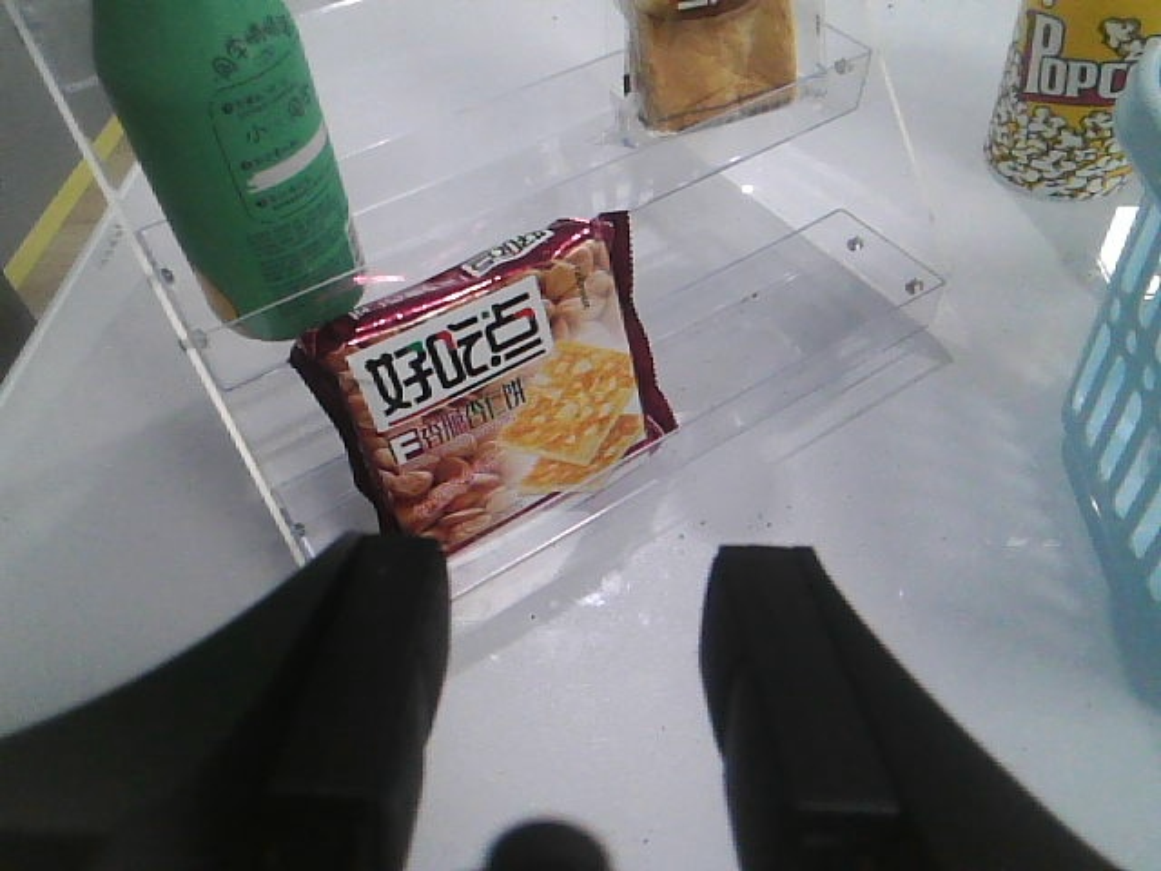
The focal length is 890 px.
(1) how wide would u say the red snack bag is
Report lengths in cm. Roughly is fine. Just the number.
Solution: 14
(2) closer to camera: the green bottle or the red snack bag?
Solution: green bottle
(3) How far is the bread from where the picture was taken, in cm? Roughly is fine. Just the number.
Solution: 41
